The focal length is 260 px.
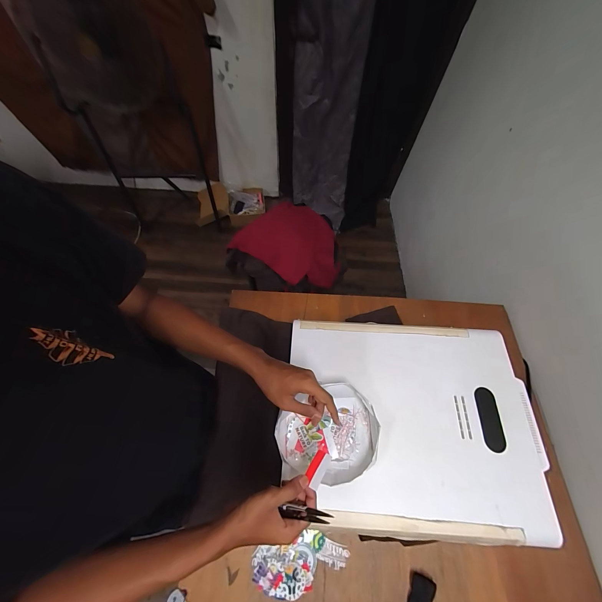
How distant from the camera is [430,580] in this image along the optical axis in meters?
0.554

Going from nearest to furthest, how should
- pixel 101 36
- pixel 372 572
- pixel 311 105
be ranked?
pixel 372 572
pixel 101 36
pixel 311 105

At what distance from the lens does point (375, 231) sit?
2080 millimetres

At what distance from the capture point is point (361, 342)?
24.42 inches

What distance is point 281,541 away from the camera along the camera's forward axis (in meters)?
0.365

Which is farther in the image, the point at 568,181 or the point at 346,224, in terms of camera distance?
the point at 346,224

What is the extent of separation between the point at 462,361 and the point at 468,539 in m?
0.325

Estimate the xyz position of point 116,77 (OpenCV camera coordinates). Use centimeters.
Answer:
(-81.5, -98.6, 115.8)

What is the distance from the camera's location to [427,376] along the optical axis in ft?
1.933

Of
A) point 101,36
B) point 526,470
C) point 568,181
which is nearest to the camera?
point 526,470

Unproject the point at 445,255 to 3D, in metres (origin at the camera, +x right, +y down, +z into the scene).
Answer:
(0.971, -0.307, 1.766)

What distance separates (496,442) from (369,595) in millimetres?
420

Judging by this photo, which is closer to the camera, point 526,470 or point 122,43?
point 526,470

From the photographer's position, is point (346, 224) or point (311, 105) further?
point (346, 224)

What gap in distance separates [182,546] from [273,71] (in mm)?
2043

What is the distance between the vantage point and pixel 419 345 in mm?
614

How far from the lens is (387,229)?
6.792ft

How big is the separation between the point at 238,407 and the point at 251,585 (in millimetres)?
355

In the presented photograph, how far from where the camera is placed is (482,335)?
63.0 cm

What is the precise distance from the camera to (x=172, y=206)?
6.504ft

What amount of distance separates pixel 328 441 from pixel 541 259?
1.684m

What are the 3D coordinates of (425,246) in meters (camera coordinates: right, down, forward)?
(0.892, -0.391, 1.871)

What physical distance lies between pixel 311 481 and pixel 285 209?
40.09 inches
